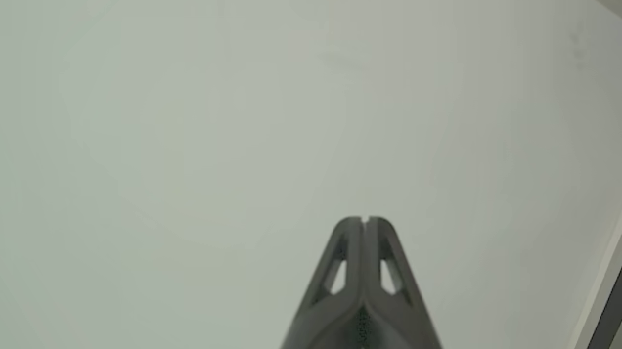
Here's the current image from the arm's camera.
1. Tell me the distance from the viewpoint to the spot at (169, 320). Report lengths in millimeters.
710
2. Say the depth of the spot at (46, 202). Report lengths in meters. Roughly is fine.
0.64
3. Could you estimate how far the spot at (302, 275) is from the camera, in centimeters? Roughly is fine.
66
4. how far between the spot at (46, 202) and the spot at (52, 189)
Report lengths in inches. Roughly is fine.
1
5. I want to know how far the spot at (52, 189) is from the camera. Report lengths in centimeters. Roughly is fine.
63
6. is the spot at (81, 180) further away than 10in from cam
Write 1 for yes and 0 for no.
1
